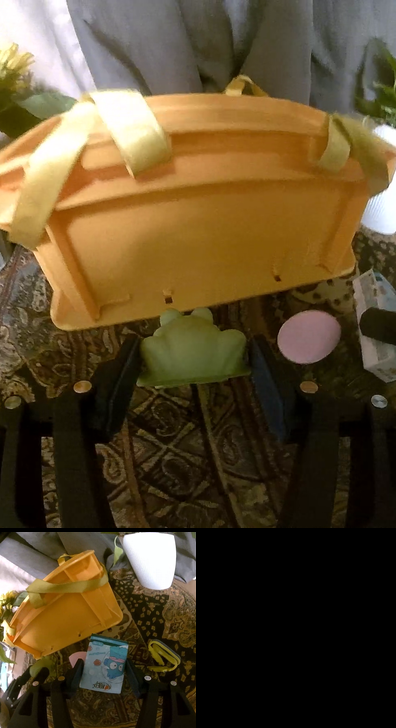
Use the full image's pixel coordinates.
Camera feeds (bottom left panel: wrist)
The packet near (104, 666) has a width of 50 millimetres.
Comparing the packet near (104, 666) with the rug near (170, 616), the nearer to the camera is the packet.
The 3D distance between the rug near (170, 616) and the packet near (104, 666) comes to 158 millimetres.
